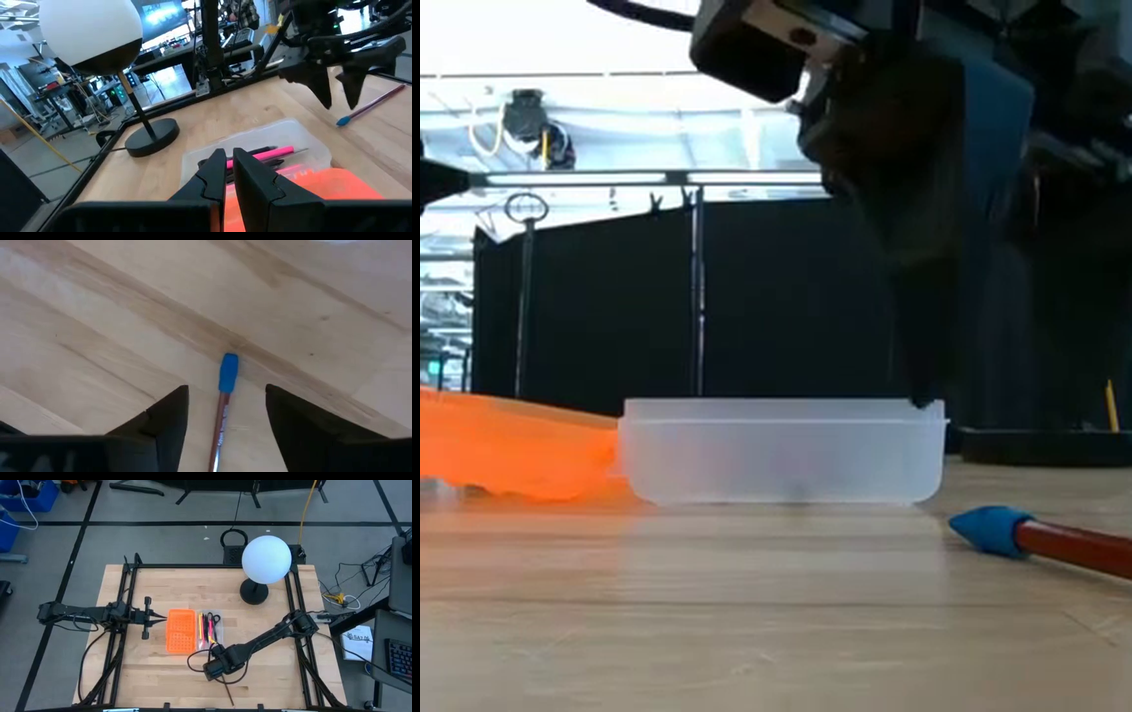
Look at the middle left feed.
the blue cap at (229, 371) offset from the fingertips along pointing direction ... 1 inch
